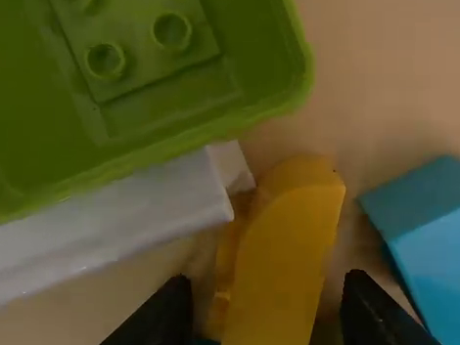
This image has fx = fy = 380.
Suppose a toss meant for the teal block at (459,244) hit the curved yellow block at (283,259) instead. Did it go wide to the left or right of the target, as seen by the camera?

left

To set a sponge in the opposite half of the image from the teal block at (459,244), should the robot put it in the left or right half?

left

